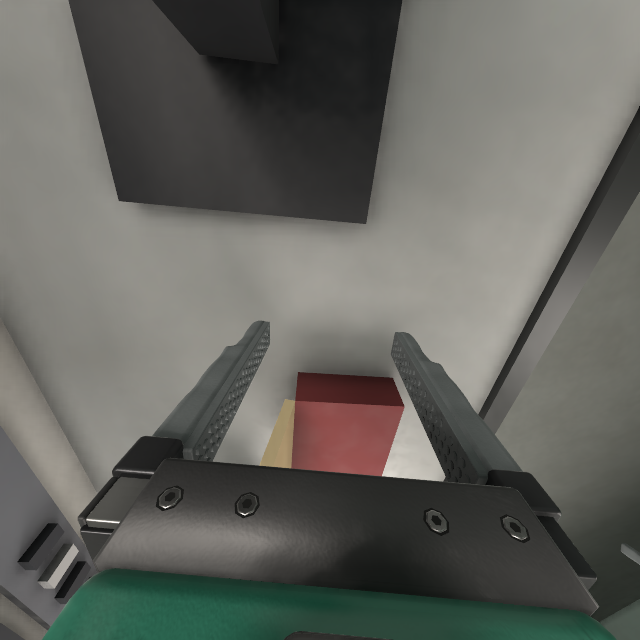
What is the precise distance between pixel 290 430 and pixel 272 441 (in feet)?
0.164

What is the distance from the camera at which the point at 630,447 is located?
63.83 inches

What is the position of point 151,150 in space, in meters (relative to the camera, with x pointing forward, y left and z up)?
(0.206, 0.137, 0.138)

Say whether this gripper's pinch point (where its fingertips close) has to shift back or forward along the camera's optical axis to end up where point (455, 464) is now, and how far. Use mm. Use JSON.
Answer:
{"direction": "back", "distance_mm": 85}

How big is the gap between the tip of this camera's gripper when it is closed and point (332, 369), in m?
0.180

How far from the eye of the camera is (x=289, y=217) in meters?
0.251

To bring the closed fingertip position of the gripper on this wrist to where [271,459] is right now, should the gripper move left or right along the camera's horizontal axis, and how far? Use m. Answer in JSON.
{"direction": "left", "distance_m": 0.051}

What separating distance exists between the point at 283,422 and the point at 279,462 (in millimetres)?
37

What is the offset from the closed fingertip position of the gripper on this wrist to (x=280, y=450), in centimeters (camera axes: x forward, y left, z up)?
(8.0, 4.6, -11.6)

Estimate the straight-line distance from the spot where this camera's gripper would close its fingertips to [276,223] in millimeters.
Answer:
147

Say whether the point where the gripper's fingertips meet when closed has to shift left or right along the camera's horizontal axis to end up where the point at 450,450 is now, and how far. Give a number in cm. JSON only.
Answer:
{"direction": "right", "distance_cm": 3.7}

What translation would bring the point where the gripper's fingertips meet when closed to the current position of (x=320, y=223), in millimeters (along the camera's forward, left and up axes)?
(87, 7, 109)

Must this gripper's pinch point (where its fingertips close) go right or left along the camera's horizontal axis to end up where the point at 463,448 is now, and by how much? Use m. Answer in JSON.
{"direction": "right", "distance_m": 0.038}

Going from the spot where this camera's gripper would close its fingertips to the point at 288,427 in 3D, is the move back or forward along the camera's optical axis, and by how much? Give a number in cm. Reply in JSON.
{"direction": "forward", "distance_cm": 10.7}

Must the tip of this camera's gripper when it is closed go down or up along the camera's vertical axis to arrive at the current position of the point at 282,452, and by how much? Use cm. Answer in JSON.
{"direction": "down", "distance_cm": 12.4}

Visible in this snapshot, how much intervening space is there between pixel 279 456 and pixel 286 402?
58mm

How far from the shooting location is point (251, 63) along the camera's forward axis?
18.3cm

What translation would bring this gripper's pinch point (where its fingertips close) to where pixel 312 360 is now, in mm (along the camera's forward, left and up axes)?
(164, 17, -41)

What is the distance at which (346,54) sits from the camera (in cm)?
18.1

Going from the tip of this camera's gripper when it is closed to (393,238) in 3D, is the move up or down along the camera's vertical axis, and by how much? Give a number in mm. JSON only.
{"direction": "up", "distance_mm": 96}
